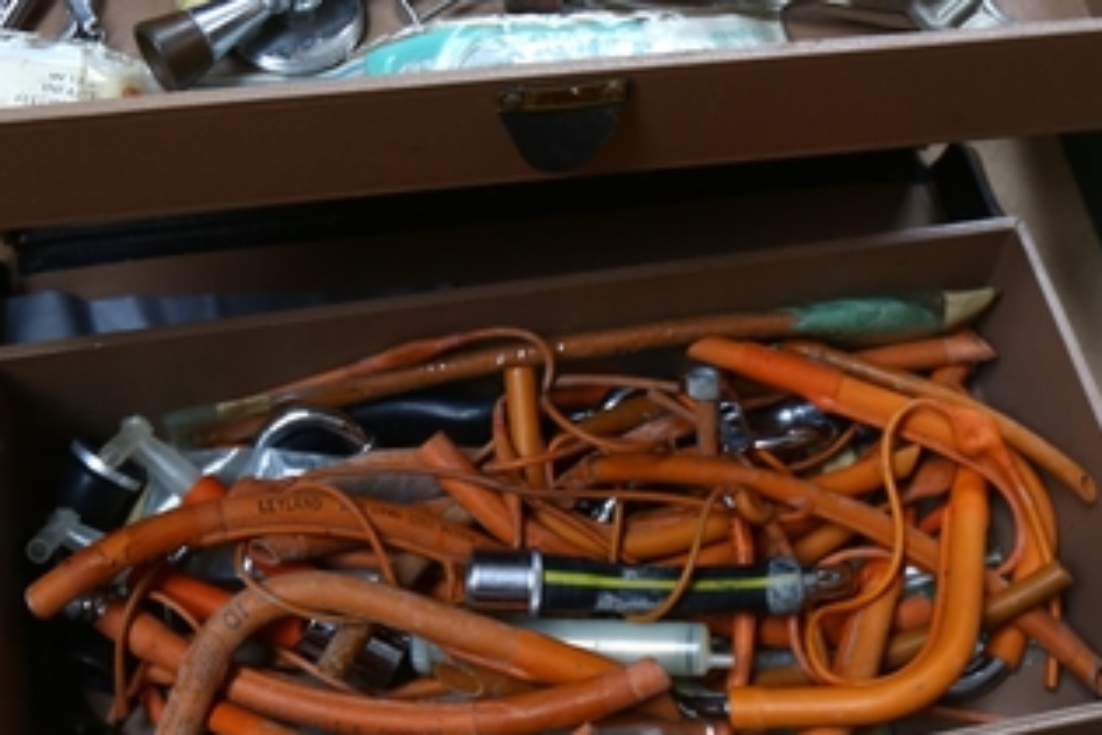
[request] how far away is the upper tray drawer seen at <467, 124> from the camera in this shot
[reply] approximately 76.4 centimetres
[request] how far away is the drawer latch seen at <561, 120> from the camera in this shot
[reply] approximately 76.2 centimetres
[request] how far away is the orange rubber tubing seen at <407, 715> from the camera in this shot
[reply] approximately 84.4 centimetres
